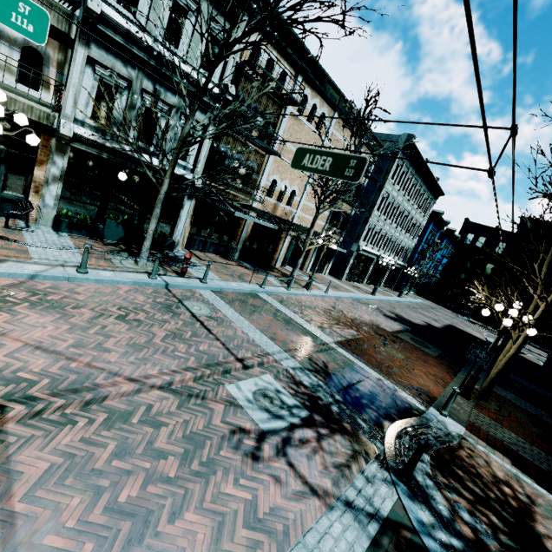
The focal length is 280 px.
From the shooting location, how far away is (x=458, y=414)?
818cm

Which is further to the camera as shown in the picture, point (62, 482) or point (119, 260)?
point (119, 260)

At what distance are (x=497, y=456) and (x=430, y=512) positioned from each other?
376cm

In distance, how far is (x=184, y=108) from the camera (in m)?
9.02

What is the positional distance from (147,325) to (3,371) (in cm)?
278

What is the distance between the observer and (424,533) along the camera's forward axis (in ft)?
13.5

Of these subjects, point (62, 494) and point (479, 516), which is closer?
point (62, 494)

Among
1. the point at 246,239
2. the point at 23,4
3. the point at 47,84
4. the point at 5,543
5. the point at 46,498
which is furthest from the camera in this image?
the point at 246,239

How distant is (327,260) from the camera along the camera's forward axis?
25.1m

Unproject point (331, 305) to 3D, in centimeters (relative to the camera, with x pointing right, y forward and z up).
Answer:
(323, 1598, -166)

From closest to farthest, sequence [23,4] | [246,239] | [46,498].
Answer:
[46,498] → [23,4] → [246,239]

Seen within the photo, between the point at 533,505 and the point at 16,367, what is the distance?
9.72m

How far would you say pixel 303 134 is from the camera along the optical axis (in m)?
17.0

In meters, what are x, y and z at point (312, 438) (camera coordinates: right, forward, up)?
(0.69, 5.18, -3.03)

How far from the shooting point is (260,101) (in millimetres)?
14235

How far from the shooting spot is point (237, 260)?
17146 millimetres

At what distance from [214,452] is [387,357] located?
345 inches

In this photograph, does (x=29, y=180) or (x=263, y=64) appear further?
(x=263, y=64)

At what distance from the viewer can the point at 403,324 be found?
60.5 feet

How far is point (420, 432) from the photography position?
260 inches

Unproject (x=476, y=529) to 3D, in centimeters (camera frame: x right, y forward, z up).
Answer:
(332, 459, -419)

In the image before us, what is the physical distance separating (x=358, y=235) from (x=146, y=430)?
24.2m

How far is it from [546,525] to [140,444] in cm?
735
